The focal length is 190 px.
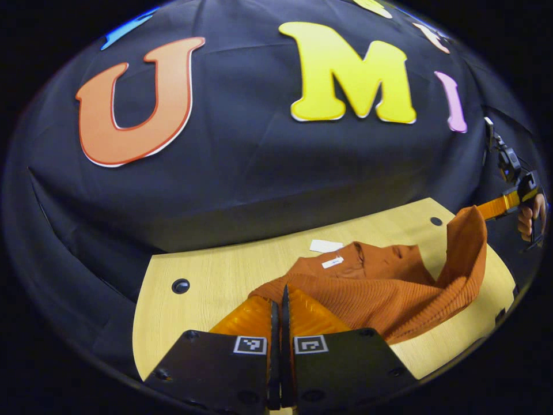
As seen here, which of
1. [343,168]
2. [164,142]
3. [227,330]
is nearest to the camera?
[227,330]

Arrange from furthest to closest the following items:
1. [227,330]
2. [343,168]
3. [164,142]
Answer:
[343,168] > [164,142] > [227,330]

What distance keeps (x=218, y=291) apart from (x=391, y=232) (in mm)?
530

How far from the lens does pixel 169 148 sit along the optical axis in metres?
0.292

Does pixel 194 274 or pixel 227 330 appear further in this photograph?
pixel 194 274

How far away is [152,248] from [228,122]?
1.480ft

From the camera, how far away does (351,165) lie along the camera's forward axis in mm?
400

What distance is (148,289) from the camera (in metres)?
0.383

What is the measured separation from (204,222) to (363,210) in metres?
0.460

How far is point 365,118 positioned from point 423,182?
0.413 meters

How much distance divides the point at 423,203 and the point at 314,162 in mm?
575

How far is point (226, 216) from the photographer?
419 mm

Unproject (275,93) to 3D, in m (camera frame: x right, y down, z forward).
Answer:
(-0.004, -0.240, 0.280)

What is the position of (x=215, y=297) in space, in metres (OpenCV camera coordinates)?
(-0.147, 0.242, 0.376)

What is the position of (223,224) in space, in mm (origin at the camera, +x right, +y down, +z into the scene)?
(-131, 47, 436)

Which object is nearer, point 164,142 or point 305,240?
point 164,142

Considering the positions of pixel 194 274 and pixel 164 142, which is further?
pixel 194 274

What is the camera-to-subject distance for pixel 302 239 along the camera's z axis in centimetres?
51.6

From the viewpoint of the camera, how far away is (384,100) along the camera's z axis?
1.023 ft

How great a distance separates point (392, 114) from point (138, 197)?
2.097 feet

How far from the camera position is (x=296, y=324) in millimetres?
84

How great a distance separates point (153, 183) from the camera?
321 mm

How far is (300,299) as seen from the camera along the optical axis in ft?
0.384
